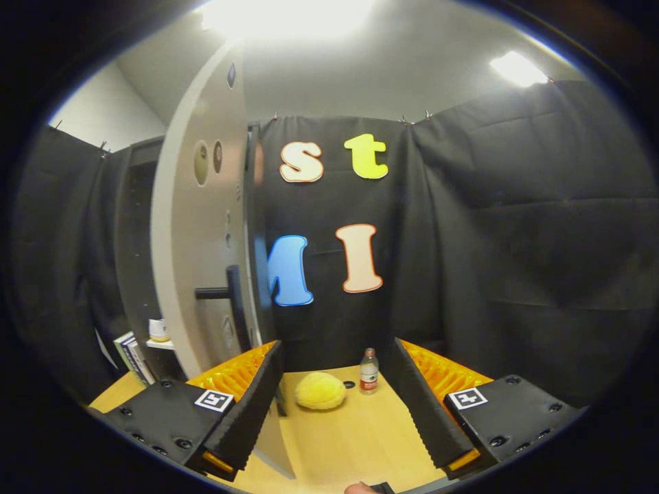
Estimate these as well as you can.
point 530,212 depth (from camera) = 452 millimetres
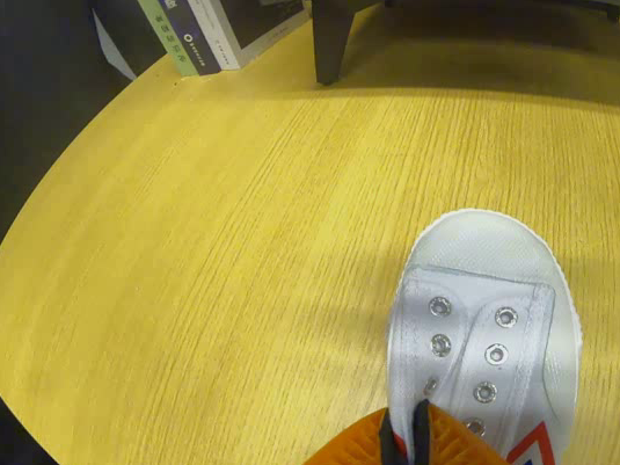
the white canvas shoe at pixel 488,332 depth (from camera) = 123 millimetres
